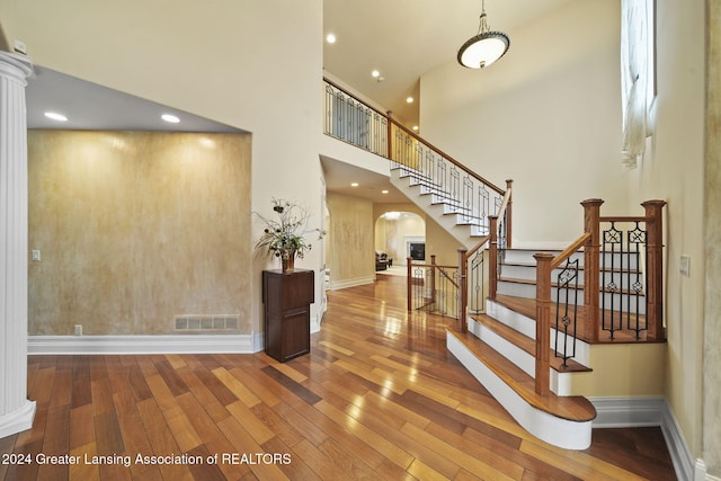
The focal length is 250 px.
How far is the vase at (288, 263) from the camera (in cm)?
309.2
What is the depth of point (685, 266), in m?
1.589
